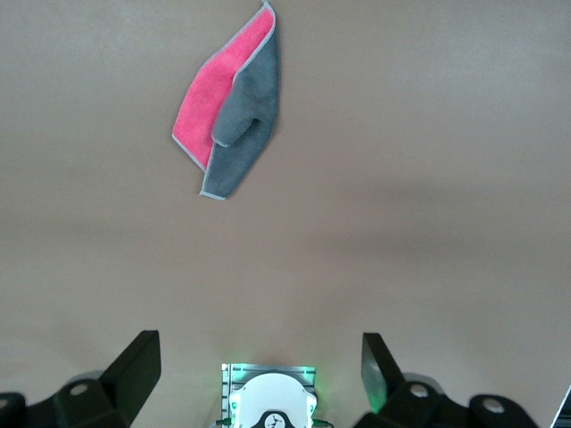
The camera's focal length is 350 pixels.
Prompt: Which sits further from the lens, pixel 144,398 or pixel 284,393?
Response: pixel 284,393

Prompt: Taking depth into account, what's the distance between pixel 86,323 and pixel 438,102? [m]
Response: 0.761 m

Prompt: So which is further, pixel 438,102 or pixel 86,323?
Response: pixel 86,323

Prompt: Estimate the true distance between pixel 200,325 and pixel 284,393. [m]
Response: 0.216 m

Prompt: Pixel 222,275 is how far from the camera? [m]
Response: 0.645 m

